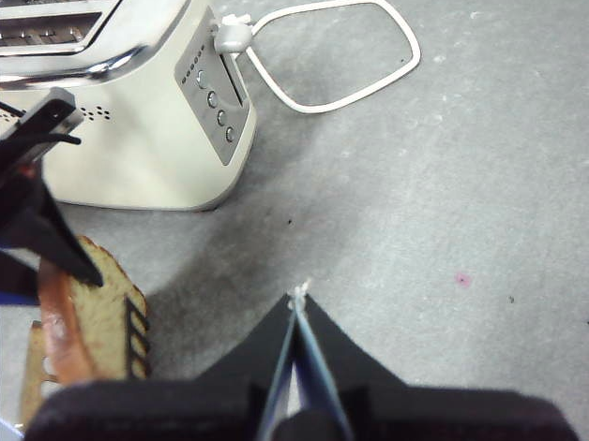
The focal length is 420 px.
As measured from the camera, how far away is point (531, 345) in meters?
0.306

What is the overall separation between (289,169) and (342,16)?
10.16 inches

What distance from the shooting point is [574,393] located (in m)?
0.284

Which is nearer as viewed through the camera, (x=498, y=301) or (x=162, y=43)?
(x=162, y=43)

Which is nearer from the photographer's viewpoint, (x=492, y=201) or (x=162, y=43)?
(x=162, y=43)

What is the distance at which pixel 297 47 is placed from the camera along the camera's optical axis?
1.814 ft

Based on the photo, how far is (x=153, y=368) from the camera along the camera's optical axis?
1.208 ft

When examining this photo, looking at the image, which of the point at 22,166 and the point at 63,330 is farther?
the point at 63,330

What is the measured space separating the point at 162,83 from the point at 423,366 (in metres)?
0.284

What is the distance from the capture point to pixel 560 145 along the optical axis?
15.13 inches

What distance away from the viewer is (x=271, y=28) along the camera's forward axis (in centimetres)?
58.9

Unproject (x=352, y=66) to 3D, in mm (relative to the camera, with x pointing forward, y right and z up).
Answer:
(509, 70, 187)

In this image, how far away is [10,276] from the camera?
0.861 feet

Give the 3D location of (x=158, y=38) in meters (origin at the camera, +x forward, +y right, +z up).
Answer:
(0.299, -0.095, 0.127)

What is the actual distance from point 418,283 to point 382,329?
50 mm

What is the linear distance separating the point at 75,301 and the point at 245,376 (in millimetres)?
224

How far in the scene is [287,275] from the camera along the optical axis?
0.384 metres

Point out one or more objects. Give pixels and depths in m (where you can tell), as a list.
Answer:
- bread (91, 306): 0.280 m
- white cable (318, 109)
- toaster (138, 137): 0.329 m
